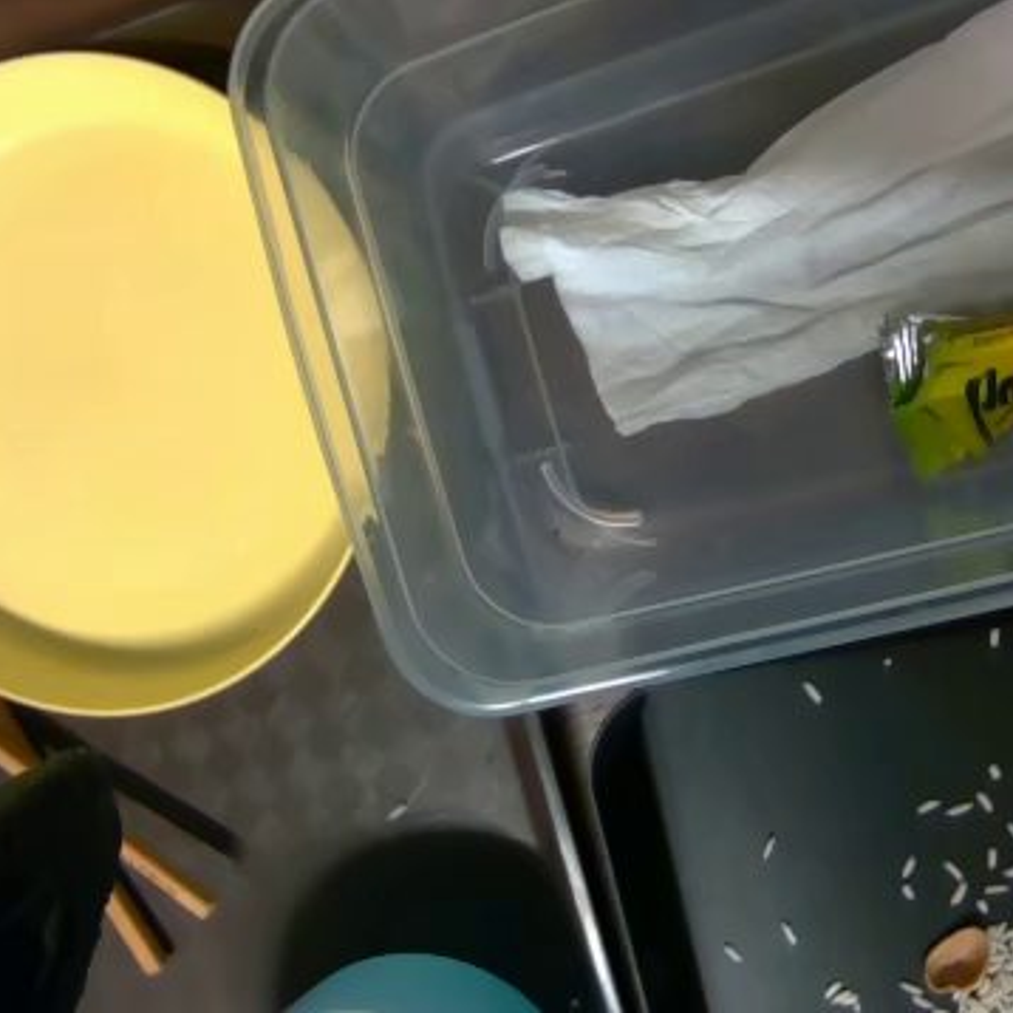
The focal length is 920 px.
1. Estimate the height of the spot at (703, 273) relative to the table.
2.0 cm.
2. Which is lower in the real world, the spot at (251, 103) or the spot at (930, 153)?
The spot at (930, 153).
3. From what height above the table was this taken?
25.5 cm.
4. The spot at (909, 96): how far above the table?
2.4 cm.
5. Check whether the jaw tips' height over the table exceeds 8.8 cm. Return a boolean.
True.
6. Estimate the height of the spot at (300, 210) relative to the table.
9.8 cm.
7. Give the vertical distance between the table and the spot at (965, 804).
0.0 cm.
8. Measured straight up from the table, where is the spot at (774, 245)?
2.1 cm.
